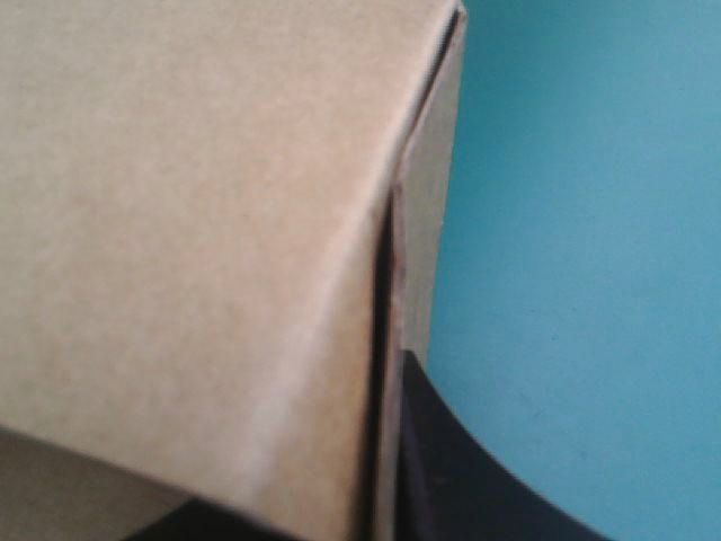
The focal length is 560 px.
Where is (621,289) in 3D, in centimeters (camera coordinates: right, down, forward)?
(11.5, 2.0, 24.6)

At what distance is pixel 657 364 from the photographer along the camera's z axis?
0.230 meters

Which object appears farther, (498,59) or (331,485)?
(498,59)

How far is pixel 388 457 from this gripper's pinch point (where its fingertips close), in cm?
3.9

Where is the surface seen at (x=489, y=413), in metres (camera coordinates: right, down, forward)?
(0.053, 0.069, 0.228)

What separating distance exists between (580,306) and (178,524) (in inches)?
8.54

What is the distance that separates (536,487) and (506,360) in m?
0.050

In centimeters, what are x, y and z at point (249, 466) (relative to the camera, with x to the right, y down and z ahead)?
(-1.1, 2.2, 5.6)

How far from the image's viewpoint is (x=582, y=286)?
0.812ft

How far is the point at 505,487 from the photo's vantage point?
7.1 centimetres

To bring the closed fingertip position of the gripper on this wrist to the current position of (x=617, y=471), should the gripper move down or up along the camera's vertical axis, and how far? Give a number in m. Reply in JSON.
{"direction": "down", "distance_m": 0.054}

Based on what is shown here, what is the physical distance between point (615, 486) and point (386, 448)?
169 mm

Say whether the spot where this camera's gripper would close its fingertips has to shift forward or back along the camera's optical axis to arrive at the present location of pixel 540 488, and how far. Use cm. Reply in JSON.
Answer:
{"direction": "forward", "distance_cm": 9.1}

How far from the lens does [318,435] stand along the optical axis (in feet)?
0.214

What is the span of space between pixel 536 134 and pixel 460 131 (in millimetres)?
39

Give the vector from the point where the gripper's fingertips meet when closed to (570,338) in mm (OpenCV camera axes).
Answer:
(88, 8, 115)

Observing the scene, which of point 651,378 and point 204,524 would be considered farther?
point 651,378

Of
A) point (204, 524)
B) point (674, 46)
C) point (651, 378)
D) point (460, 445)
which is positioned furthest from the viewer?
point (674, 46)

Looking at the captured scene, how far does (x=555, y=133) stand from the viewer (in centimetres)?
28.8

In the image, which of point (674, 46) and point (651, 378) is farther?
point (674, 46)

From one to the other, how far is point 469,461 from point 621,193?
0.225 metres

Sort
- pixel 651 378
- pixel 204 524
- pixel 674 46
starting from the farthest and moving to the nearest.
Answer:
pixel 674 46 > pixel 651 378 > pixel 204 524

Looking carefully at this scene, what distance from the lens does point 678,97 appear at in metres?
0.288

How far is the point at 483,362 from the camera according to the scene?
0.781 feet

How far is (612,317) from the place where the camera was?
24.0cm

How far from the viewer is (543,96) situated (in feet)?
0.985
